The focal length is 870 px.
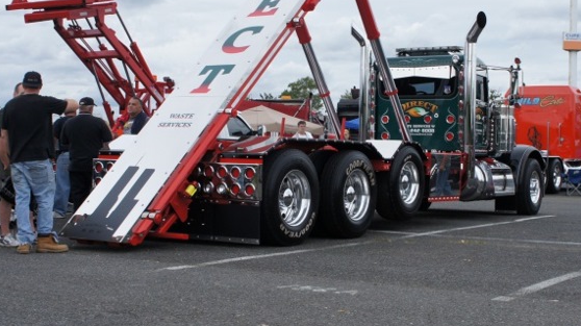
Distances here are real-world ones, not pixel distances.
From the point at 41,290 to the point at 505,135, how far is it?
9.81 m

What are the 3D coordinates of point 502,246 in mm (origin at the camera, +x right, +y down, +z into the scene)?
(2421, 953, 9834)

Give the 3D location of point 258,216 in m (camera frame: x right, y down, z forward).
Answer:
(-0.33, 0.56, 9.20)

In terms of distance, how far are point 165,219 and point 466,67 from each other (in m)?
5.49

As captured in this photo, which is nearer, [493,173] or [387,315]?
[387,315]

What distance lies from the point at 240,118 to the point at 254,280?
16.0 ft

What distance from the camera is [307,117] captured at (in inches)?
501

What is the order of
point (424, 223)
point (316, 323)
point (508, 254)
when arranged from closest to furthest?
point (316, 323), point (508, 254), point (424, 223)

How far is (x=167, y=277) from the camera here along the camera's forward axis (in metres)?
7.21

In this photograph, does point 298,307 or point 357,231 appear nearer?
point 298,307

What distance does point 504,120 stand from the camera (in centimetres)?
1453

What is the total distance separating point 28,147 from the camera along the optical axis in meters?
8.86

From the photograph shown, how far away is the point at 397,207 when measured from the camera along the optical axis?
37.6ft

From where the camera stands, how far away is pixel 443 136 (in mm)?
13372

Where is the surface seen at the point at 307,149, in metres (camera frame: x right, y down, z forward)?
(0.20, -0.16, 10.10)

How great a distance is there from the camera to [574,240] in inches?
416

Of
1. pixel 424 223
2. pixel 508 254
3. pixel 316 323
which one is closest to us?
pixel 316 323

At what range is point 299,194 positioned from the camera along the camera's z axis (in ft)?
32.2

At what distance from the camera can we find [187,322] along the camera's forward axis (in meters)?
5.46

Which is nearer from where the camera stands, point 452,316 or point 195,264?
point 452,316

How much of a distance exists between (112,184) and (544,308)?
489 centimetres

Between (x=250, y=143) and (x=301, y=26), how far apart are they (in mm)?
2022

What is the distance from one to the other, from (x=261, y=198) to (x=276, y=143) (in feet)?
2.28
